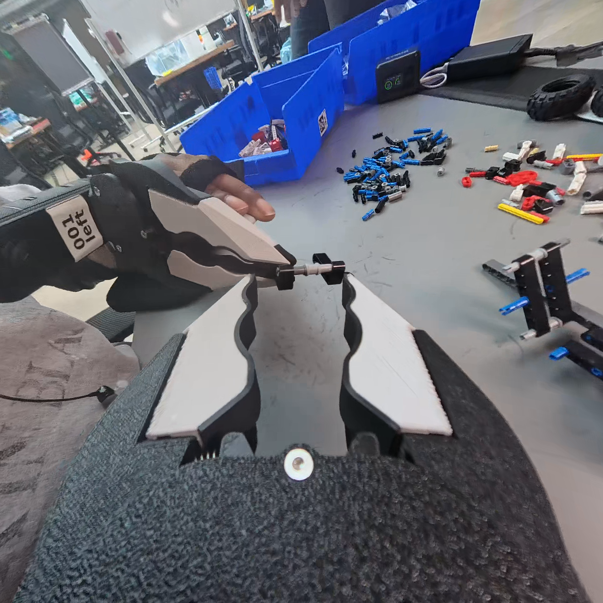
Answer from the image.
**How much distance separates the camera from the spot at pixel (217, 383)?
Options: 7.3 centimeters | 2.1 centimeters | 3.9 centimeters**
7.3 centimeters

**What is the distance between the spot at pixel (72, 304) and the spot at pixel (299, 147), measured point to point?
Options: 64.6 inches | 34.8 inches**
34.8 inches

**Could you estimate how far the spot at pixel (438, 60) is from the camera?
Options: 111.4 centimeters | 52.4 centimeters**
52.4 centimeters

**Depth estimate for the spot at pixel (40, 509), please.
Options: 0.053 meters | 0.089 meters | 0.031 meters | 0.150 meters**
0.150 meters

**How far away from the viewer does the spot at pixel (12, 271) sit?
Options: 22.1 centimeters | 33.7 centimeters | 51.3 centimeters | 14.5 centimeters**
14.5 centimeters

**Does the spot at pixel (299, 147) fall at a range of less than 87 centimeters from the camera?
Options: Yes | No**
Yes

